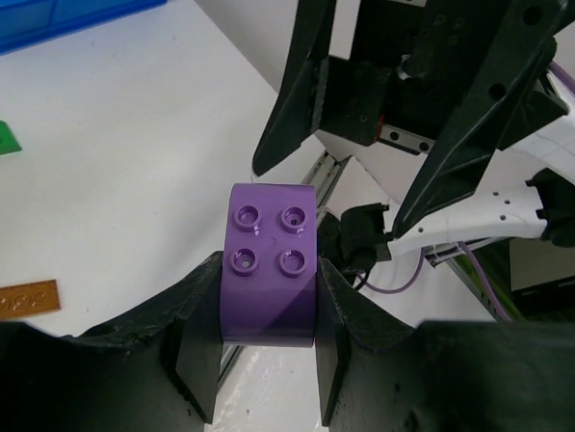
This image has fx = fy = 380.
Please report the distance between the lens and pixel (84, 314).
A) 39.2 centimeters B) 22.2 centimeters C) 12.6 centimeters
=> A)
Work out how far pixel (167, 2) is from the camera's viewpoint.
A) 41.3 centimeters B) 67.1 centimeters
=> B)
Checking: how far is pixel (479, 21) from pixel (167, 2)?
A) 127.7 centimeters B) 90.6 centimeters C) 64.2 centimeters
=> C)
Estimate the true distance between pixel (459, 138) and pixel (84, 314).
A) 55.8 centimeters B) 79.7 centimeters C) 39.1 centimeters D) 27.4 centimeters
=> C)
